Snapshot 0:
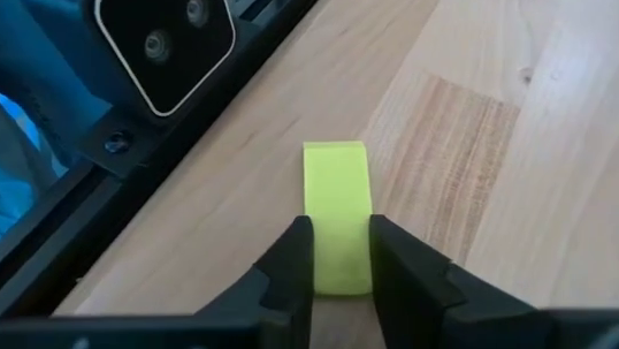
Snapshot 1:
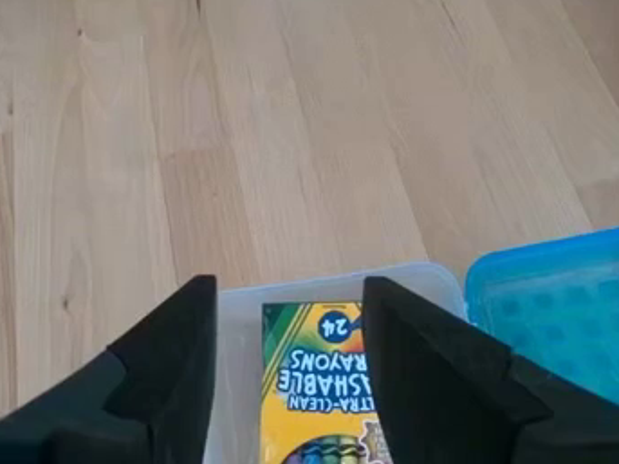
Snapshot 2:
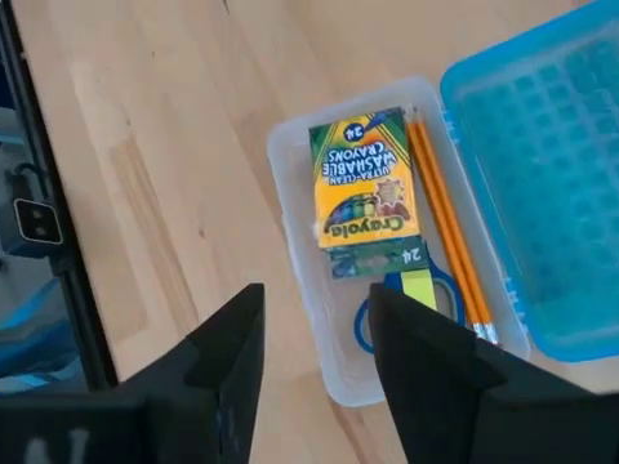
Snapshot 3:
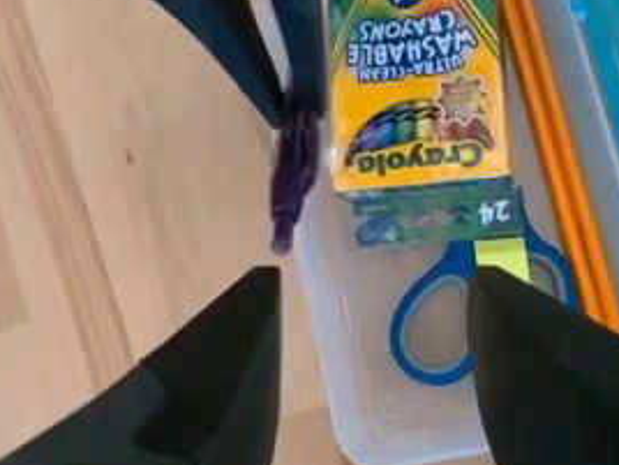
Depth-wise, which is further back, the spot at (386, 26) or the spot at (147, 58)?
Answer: spot at (147, 58)
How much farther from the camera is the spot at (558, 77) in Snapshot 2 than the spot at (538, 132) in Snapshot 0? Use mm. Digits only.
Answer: 193
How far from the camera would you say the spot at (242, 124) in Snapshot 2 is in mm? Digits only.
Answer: 377
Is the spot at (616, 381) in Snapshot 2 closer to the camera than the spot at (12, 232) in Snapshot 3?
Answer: Yes
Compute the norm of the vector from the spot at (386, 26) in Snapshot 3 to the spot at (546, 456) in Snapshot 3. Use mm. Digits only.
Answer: 256
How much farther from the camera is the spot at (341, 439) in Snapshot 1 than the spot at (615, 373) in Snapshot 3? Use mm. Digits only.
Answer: 188
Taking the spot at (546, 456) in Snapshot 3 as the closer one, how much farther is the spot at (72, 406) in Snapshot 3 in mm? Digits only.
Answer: 282
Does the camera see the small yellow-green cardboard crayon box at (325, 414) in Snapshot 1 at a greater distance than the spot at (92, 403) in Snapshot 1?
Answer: Yes
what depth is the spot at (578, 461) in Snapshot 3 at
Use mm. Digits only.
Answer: 74
